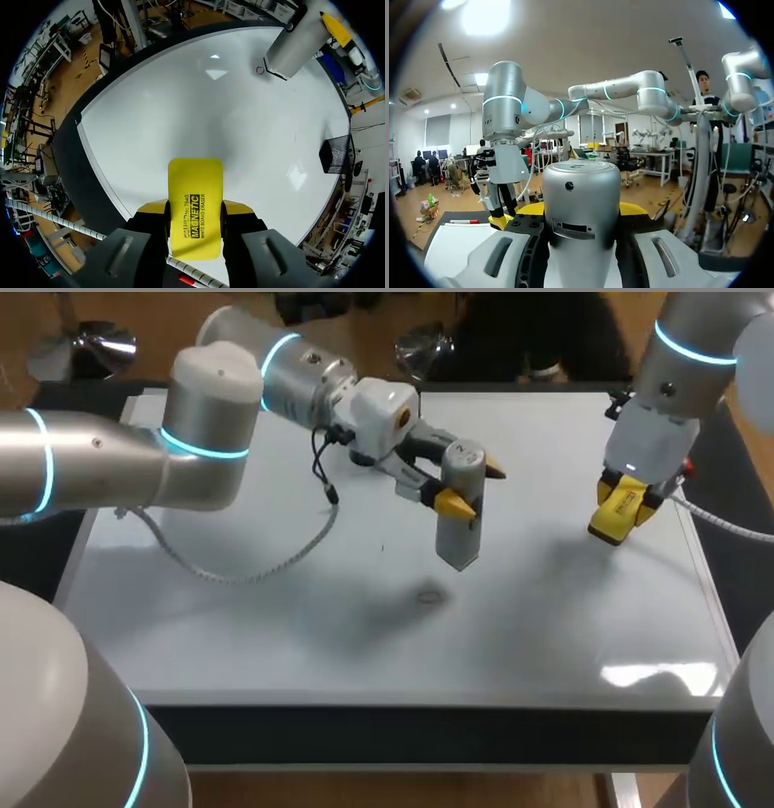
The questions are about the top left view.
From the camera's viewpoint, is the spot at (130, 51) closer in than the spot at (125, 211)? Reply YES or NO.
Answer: NO.
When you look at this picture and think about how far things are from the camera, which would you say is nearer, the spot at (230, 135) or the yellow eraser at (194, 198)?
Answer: yellow eraser at (194, 198)
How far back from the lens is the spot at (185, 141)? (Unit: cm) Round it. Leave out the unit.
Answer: 19
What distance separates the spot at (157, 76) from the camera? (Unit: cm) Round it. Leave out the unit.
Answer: 20
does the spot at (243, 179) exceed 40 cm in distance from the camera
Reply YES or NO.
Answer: NO.
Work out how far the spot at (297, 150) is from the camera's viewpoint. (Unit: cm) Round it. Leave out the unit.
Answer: 20
